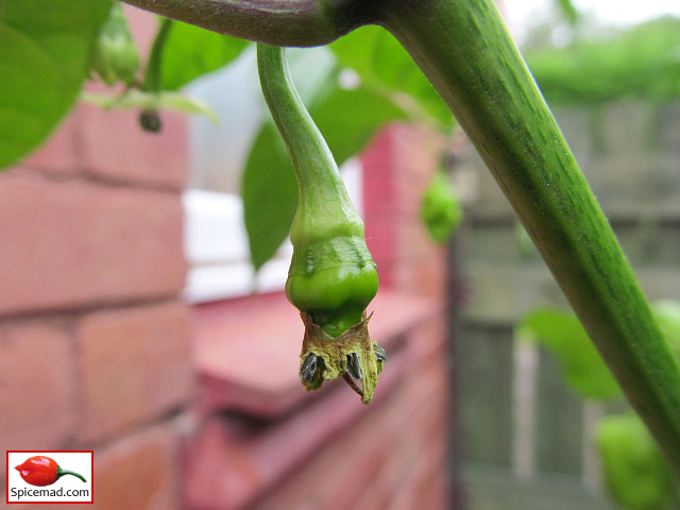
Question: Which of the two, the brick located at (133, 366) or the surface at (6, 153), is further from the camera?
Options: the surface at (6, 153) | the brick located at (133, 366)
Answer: the brick located at (133, 366)

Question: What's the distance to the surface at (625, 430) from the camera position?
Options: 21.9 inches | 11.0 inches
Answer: 21.9 inches

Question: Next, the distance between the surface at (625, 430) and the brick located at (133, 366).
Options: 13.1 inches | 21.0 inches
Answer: 13.1 inches

